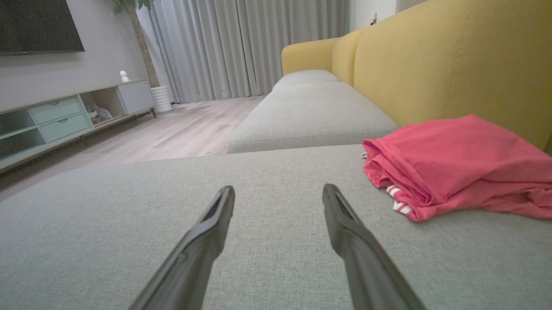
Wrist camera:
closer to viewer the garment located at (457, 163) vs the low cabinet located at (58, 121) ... garment
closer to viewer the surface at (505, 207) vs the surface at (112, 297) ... surface at (112, 297)
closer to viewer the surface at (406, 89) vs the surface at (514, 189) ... surface at (514, 189)
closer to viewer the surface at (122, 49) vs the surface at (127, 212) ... surface at (127, 212)
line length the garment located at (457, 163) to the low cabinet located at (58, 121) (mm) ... 2495
